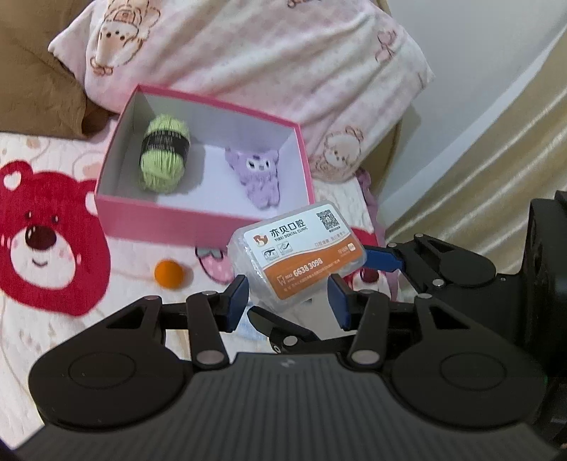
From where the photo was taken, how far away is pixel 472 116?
760mm

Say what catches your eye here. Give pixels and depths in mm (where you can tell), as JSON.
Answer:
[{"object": "orange ball", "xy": [169, 273], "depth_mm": 304}, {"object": "pink pillow", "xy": [284, 60], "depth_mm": 387}, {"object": "open pink box", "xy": [117, 209], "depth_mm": 251}, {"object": "clear plastic floss-pick box", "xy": [301, 254]}, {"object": "purple plush toy", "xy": [257, 174], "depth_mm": 453}, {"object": "bear-print blanket", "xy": [46, 231]}]

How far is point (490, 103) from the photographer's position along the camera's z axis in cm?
70.1

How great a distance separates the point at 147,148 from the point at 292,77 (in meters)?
0.269

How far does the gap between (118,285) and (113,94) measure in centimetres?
29.0

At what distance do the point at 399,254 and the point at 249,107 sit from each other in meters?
0.373

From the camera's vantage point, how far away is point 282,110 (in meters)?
0.458

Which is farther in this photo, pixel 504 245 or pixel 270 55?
pixel 504 245

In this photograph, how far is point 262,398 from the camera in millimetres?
46

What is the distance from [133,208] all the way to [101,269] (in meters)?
0.117

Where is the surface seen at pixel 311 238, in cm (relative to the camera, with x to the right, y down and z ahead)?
(1.7, 1.2, 18.1)

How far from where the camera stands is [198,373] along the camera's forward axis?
0.053 metres

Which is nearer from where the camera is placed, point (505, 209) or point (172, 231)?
point (172, 231)

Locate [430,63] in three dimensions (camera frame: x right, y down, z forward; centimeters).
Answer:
(42.0, -45.6, 58.8)

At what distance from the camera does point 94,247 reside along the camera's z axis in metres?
0.292

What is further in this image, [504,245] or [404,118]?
[404,118]

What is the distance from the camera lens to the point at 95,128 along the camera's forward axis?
1.162 ft

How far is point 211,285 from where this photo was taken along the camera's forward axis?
36.1 centimetres
